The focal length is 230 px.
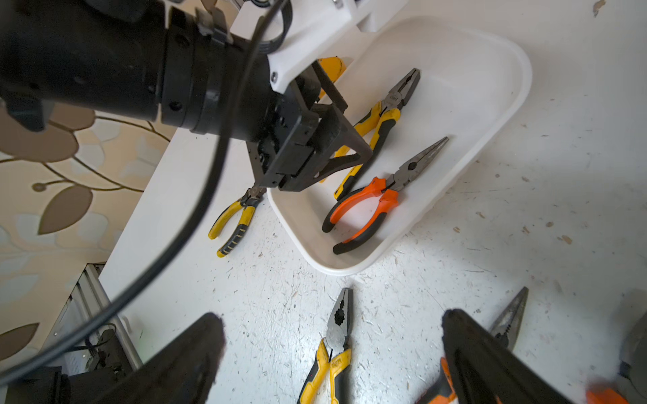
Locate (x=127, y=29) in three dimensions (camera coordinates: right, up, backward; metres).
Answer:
(-0.095, 0.075, -0.108)

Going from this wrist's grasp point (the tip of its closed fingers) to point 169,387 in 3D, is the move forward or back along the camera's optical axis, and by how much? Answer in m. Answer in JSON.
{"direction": "back", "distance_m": 0.028}

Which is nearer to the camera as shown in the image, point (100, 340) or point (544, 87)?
point (544, 87)

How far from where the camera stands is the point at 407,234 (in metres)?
0.23

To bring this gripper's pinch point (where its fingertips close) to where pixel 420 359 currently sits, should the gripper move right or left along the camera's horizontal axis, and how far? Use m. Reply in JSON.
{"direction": "right", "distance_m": 0.082}

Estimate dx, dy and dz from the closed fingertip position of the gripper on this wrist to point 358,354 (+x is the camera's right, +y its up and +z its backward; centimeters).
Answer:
(3.1, -9.3, -12.8)

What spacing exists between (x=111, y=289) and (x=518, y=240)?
2.177 ft

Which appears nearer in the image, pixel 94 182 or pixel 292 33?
pixel 292 33

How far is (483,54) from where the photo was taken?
22.3 cm

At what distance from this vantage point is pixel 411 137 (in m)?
0.26

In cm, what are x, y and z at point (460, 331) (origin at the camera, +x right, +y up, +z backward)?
(4.8, -4.5, -8.1)

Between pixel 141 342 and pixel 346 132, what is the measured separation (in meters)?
0.46

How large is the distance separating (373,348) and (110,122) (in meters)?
0.64

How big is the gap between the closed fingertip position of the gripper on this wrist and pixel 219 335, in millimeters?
46

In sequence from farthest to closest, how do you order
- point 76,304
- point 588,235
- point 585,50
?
1. point 76,304
2. point 585,50
3. point 588,235

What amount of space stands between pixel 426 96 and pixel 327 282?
23.4 cm

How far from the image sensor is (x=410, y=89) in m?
0.27

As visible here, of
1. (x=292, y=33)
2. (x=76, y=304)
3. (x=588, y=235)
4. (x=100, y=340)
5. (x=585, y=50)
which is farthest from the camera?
(x=76, y=304)

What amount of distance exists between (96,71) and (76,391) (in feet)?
1.41

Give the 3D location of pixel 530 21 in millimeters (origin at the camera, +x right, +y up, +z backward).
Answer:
(221, 179, -245)

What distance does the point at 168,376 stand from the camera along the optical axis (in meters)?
0.07

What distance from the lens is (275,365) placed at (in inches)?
10.10

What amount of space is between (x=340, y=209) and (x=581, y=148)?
219 millimetres

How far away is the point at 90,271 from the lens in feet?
1.69

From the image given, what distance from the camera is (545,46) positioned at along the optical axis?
0.23 m

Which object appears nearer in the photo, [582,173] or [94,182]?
[582,173]

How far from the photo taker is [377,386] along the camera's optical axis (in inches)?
8.20
